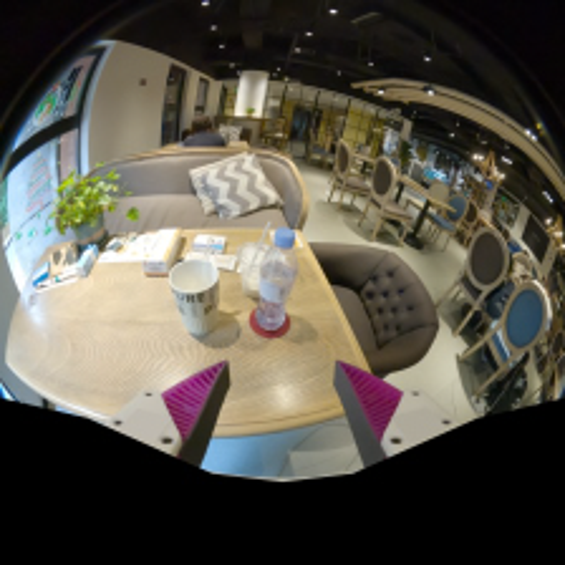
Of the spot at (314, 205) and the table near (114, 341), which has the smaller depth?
The table near (114, 341).
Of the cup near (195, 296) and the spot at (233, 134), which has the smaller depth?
The cup near (195, 296).
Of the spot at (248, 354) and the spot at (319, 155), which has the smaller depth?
The spot at (248, 354).
